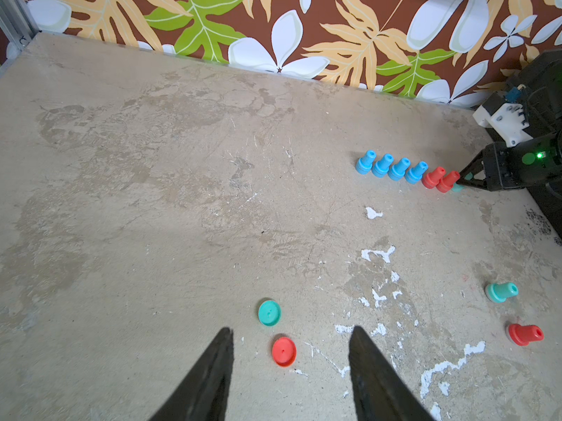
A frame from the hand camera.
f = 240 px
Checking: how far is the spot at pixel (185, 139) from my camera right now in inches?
About 14.9 in.
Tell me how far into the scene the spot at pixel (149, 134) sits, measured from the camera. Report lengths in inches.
The depth is 14.5 in.
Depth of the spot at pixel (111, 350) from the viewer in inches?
Close to 9.3 in.
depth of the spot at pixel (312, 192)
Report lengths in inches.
Around 14.8 in.
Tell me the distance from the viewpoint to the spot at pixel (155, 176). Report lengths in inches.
Somewhere near 13.2 in.
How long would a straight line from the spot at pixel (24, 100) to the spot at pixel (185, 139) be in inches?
They're about 8.7 in apart.
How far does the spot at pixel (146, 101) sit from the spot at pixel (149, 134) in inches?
Around 2.9 in.
